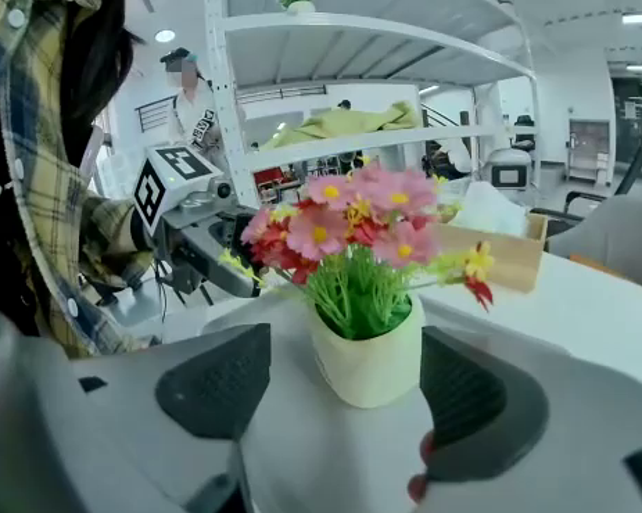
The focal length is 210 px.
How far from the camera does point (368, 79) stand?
990 millimetres

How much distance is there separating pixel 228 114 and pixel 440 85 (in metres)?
1.628

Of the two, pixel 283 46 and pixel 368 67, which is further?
pixel 368 67

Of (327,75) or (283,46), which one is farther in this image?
(327,75)

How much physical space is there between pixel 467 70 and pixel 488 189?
1.253 meters

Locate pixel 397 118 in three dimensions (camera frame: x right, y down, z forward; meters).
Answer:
(0.271, -0.495, 0.619)

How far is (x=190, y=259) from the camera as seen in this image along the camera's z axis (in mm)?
164

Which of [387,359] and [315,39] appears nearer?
[387,359]

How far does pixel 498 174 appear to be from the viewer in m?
0.974

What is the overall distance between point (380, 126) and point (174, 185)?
2.299ft

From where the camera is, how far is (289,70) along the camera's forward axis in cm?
76.4

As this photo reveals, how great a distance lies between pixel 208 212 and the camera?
0.203 metres

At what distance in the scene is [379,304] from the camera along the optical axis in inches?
5.42

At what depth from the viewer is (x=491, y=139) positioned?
1.287 m

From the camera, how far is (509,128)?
0.762 meters

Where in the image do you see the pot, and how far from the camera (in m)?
(370, 363), 0.151 m

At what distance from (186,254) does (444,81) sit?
183.6cm

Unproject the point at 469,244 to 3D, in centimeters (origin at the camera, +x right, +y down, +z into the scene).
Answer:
(24.1, -1.4, 29.2)
